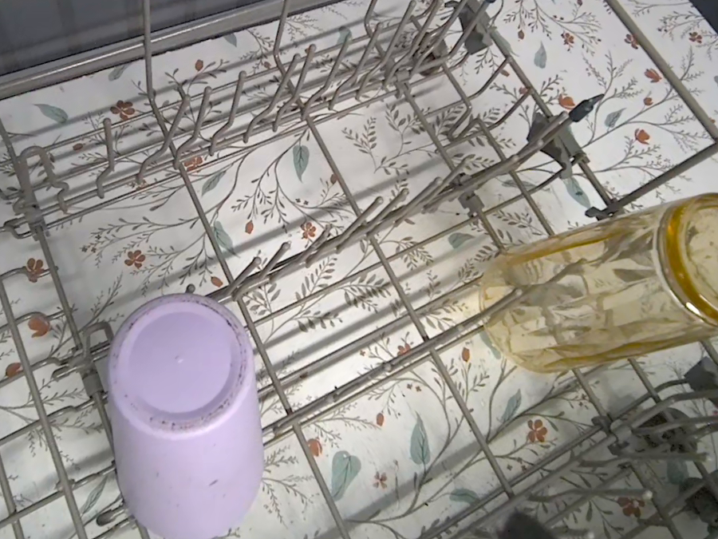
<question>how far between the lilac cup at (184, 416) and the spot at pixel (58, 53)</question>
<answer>They're about 37.2 cm apart.</answer>
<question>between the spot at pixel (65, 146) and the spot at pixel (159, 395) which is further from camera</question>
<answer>The spot at pixel (65, 146).</answer>
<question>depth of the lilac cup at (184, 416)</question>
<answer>19.8 cm from the camera.</answer>
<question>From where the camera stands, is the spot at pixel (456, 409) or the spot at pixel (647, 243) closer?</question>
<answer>The spot at pixel (647, 243) is closest.</answer>
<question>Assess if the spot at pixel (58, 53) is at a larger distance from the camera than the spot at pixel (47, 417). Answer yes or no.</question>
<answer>Yes</answer>
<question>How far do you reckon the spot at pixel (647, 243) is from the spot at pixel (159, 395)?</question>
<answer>The distance is about 24.0 cm.</answer>
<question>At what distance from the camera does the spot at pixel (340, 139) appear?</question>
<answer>Maybe 46.3 cm.</answer>
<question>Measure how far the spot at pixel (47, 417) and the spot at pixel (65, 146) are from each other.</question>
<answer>Looks like 19.5 cm.</answer>
